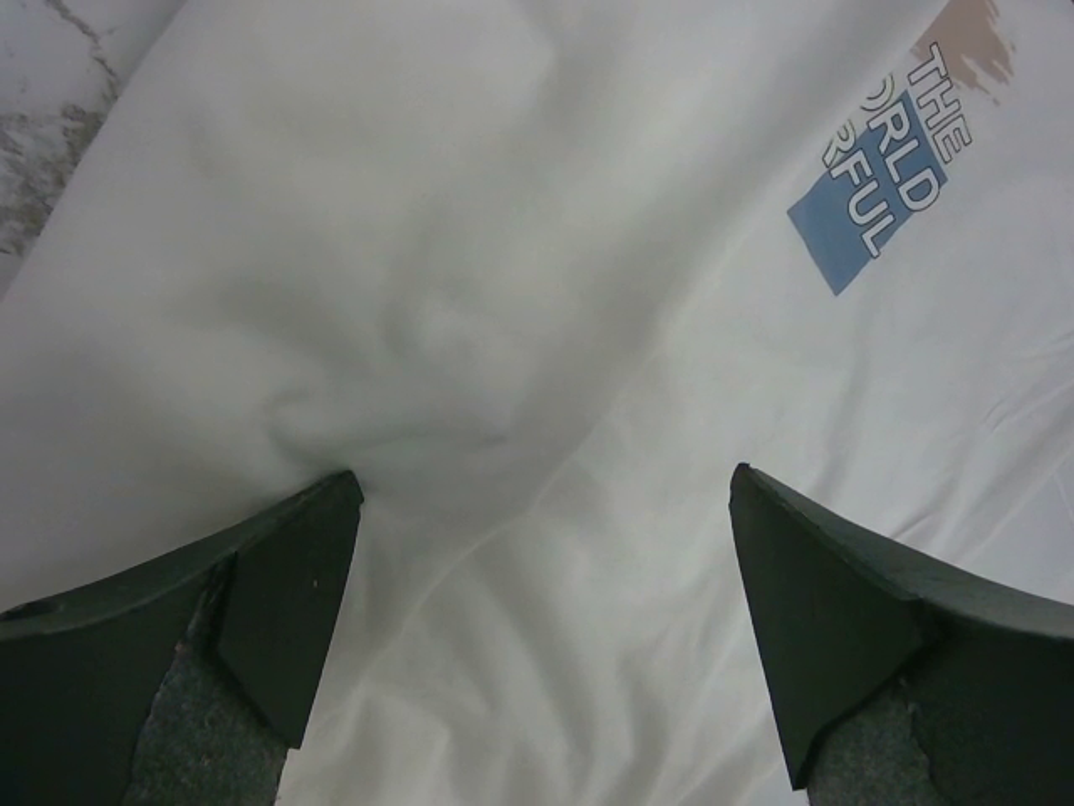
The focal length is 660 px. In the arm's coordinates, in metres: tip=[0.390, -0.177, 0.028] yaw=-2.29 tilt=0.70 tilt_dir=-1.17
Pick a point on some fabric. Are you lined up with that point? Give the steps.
Fabric: pixel (527, 261)
Spot straight below the gripper: (516, 463)
Offset right in the picture ≈ 0.004 m
Offset up in the picture ≈ 0.050 m
Picture right, in the arm's axes = (cos(yaw), sin(yaw)) = (cos(-2.29), sin(-2.29)) = (-0.659, -0.752)
Picture up, in the arm's axes = (-sin(yaw), cos(yaw)) = (0.752, -0.659)
Move = offset right · picture right + offset up · picture up = 0.004 · (-0.659, -0.752) + 0.050 · (0.752, -0.659) = (0.035, -0.036) m
New position = tip + move = (0.390, -0.177) + (0.035, -0.036) = (0.425, -0.213) m
Distance to move = √(0.035² + (-0.036)²) = 0.050 m
Lined up (within 0.02 m)? 0.050 ≥ 0.02, so no
